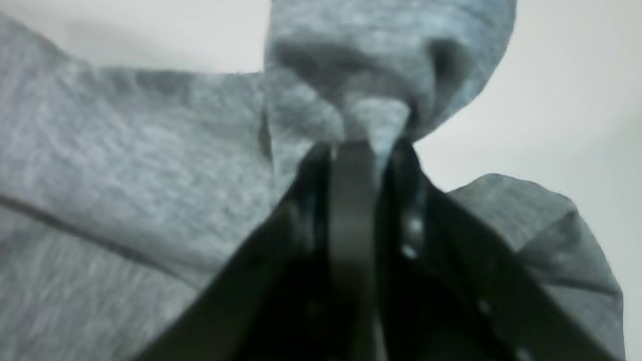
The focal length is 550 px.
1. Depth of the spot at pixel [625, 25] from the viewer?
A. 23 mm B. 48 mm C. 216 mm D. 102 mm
C.
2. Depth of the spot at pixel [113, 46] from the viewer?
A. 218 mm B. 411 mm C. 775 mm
A.
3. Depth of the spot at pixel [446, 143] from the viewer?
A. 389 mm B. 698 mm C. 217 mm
C.
